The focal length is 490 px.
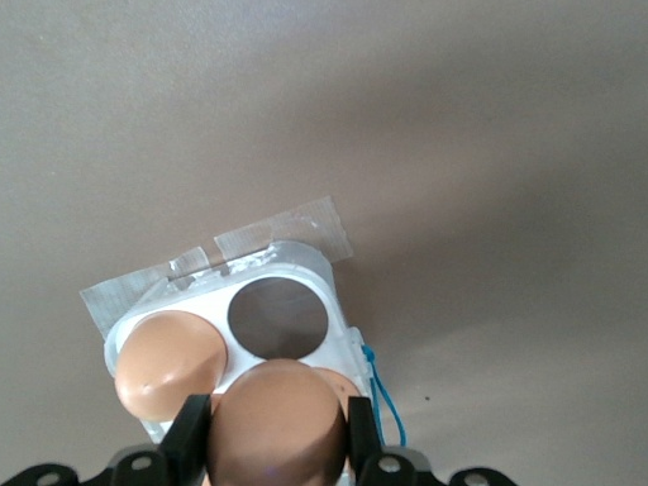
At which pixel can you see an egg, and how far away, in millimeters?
(275,452), 133 millimeters

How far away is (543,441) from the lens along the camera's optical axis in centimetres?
26.1

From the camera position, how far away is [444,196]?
216 millimetres

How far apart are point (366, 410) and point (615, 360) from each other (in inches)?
6.46

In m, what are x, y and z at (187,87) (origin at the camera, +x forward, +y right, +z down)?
(0.201, -0.056, -0.064)

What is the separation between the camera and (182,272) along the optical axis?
230 mm

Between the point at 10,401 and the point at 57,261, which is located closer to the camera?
the point at 57,261

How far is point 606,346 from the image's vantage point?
0.24m

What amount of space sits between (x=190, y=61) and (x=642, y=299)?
229mm

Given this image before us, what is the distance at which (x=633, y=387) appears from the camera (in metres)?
0.25

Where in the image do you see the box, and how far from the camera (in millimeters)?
[228,320], 201 millimeters

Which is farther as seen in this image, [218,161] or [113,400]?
[113,400]

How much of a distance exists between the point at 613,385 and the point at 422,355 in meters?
0.10

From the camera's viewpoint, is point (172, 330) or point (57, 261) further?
point (57, 261)

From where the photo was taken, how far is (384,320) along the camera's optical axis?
0.780 feet

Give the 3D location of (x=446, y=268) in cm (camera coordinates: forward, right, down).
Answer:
(22.8, 5.6, 1.2)

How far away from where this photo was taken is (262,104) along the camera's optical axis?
0.20 metres

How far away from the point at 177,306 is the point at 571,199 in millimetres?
175

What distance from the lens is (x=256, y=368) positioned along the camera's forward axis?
156 mm
